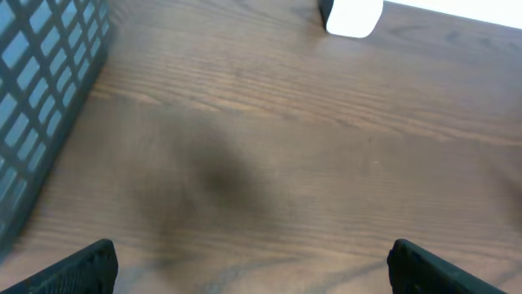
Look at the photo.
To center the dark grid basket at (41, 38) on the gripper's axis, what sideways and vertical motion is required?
16.0 cm left, 5.9 cm up
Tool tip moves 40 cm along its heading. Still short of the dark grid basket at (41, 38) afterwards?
no
